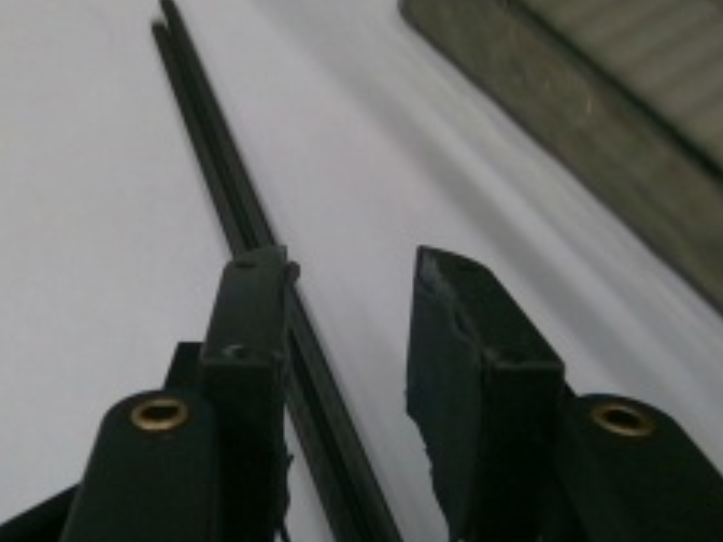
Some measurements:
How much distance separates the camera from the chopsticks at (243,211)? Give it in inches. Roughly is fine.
7 inches
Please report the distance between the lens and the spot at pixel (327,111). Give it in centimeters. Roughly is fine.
19 centimeters
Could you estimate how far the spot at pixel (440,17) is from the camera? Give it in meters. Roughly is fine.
0.19 meters
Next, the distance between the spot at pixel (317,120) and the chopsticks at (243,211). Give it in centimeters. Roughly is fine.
3 centimeters
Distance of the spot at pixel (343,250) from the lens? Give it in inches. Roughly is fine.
7 inches
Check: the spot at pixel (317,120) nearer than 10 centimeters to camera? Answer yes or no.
no
